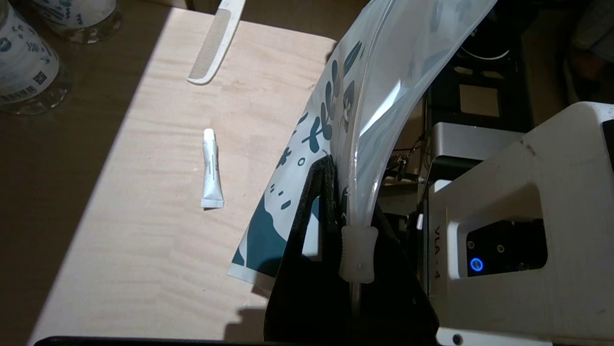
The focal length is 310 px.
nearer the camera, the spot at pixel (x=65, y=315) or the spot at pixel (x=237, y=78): The spot at pixel (x=65, y=315)
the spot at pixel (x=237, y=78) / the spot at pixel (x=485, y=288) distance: 30.3 centimetres
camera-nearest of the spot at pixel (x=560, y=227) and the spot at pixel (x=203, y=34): The spot at pixel (x=560, y=227)
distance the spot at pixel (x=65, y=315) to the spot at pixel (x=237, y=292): 12.7 centimetres
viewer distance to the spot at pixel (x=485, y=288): 26.8 centimetres
